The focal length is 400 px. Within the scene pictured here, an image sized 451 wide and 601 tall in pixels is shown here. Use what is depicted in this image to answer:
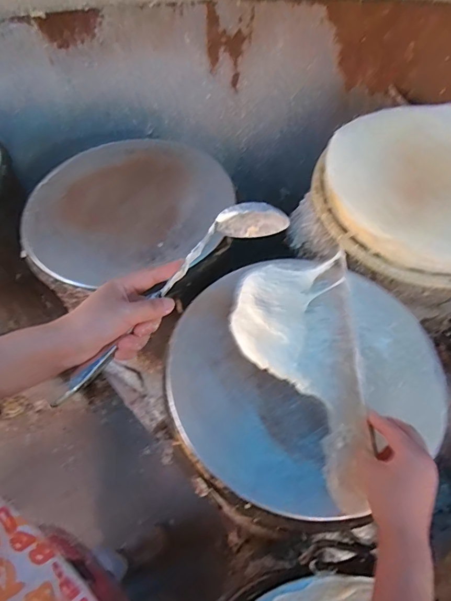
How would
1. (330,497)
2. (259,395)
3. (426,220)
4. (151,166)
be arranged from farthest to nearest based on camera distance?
(151,166)
(426,220)
(259,395)
(330,497)

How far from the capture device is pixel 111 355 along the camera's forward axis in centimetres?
40.3

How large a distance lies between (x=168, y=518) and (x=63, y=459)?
428 mm

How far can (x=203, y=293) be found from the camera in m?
0.63

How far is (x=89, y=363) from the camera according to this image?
39.2cm

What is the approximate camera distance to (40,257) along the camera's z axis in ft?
2.22

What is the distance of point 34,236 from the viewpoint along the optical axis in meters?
0.70

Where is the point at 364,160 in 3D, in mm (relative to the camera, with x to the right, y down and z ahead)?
(252, -253, 719)

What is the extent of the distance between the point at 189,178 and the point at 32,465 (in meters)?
1.17

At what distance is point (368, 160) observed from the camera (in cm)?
71.9

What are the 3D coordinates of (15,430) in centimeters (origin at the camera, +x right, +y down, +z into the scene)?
(-74.4, 46.0, 141.1)

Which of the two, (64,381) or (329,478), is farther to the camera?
(64,381)

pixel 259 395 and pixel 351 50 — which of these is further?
pixel 351 50

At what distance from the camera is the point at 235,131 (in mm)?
1073

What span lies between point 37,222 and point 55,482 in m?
0.99

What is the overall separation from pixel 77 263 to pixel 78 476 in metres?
0.96

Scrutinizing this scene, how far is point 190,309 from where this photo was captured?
609 mm

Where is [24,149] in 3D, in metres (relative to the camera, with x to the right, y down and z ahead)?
(-0.545, -0.410, 1.082)

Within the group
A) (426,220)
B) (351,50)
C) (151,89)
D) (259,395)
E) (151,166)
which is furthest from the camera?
(151,89)

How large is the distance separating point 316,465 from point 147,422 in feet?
2.07

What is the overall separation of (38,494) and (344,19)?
1.57 meters

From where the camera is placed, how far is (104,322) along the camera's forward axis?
387 millimetres

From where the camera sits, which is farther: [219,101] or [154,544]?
[154,544]
